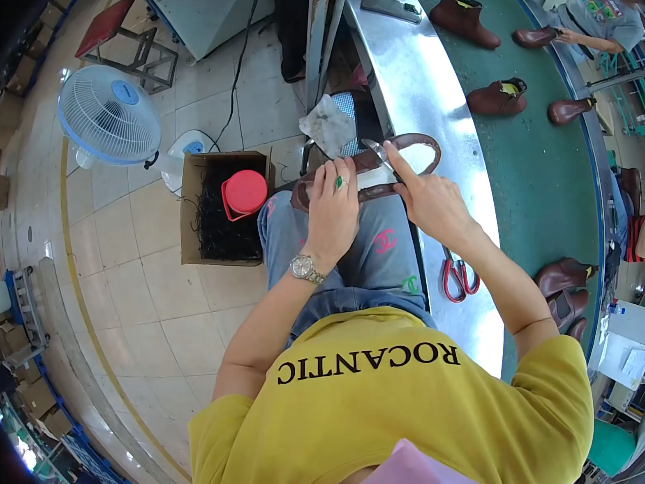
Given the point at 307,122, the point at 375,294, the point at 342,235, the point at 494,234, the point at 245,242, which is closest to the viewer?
the point at 342,235

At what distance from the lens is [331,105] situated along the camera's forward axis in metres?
0.741

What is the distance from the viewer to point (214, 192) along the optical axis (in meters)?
0.980

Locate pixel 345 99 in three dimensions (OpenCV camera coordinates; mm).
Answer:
(67, -476, 746)

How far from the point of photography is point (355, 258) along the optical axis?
55.4cm

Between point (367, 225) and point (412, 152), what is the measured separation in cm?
19.2

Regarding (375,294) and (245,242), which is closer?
(375,294)

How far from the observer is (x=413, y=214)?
12.04 inches

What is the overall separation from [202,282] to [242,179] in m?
0.752

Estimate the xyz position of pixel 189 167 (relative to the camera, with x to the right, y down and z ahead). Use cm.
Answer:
(-53.7, -29.5, 88.0)

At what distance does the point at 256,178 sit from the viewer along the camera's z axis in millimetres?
774

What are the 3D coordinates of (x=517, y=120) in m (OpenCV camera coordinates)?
(0.578, -0.376, 0.525)

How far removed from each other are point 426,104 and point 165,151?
1280mm

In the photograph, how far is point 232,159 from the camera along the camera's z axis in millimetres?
929

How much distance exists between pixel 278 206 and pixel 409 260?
295mm

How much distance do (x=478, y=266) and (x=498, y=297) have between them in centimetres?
6.2

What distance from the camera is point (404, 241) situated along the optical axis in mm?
500

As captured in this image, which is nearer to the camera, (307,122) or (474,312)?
(474,312)

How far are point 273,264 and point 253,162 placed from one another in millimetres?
578

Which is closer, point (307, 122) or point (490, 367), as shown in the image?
point (490, 367)

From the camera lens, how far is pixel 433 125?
494 millimetres

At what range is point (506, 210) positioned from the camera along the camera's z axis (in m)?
0.549

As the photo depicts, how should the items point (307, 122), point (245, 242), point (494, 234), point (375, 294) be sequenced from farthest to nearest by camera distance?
point (245, 242) > point (307, 122) > point (494, 234) > point (375, 294)
